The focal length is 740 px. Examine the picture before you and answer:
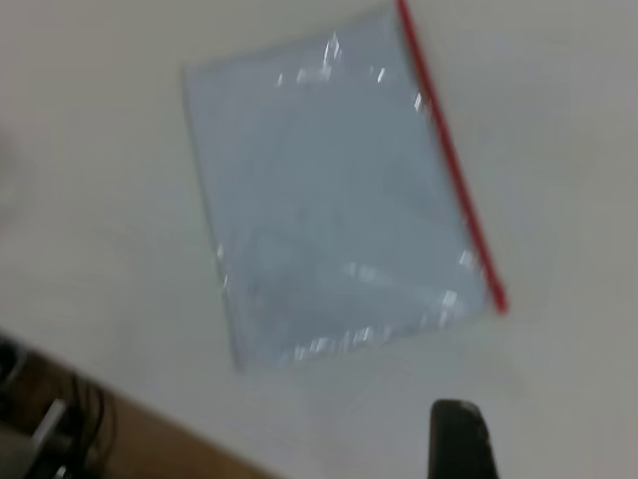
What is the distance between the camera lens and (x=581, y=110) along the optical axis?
673 millimetres

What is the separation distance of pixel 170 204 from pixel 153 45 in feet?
0.589

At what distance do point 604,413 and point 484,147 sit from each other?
0.250 metres

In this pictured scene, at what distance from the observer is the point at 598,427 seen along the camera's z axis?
57.5 cm

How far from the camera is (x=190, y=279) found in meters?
0.663

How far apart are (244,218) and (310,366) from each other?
15.1 cm

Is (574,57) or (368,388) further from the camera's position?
(574,57)

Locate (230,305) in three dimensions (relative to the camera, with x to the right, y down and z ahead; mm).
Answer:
(-78, 58, 650)

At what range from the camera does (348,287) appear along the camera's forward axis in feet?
2.102

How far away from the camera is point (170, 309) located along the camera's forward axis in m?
0.656

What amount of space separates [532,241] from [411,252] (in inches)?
4.10

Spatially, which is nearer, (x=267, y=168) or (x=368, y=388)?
(x=368, y=388)

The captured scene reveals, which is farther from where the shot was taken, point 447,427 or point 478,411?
point 478,411

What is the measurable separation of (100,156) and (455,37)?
1.183 ft

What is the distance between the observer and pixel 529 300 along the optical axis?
61.7cm

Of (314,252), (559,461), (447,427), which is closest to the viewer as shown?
(447,427)

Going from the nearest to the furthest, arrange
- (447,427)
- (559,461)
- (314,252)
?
(447,427)
(559,461)
(314,252)

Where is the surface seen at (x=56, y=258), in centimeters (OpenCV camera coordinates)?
(-24.1, 1.7, 68.8)

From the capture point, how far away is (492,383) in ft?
1.959

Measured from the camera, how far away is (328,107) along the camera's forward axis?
706 mm

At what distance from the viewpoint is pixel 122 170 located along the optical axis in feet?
2.336

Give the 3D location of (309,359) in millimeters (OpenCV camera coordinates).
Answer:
(-8, 102, 624)

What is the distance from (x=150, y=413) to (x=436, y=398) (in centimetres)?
24.0
